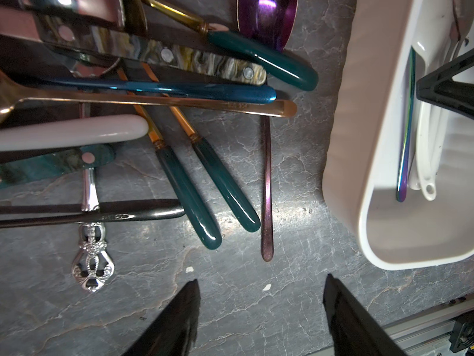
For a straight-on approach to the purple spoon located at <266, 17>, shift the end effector zero inches to the right and four inches up.
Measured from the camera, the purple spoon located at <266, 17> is five inches away.
